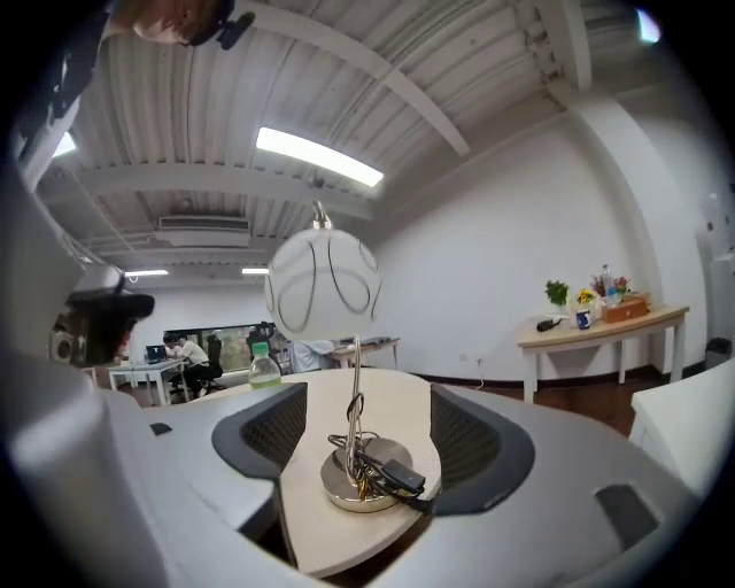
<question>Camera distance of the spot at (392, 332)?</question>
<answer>Approx. 2.85 metres</answer>
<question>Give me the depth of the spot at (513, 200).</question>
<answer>Approx. 1.37 metres</answer>
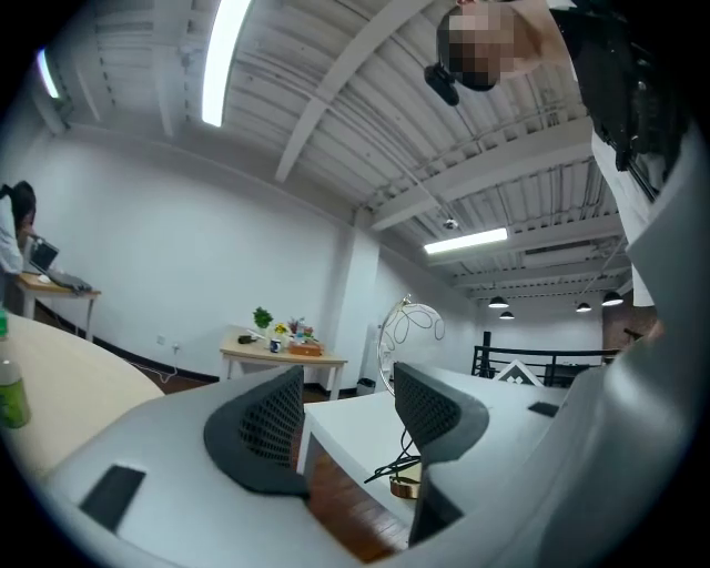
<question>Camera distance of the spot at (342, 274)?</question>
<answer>Approx. 2.60 metres</answer>
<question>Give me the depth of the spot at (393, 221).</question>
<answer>Approx. 2.48 metres</answer>
